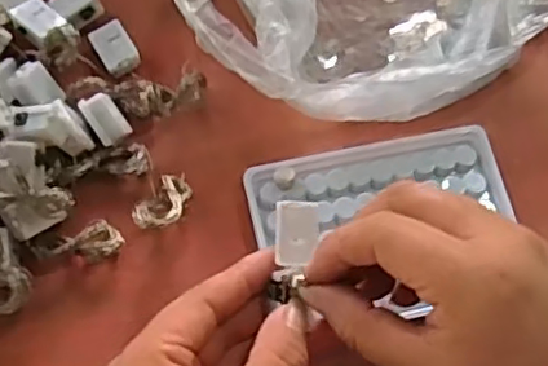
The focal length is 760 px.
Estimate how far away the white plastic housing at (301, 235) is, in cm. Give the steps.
Endpoints: (297, 200), (297, 270)
True size ≈ 2.9 cm
Apparent size = 270 - 200 = 70 px
Depth = focal length * true size / apparent size = 760 * 2.9 / 70 = 31.5 cm
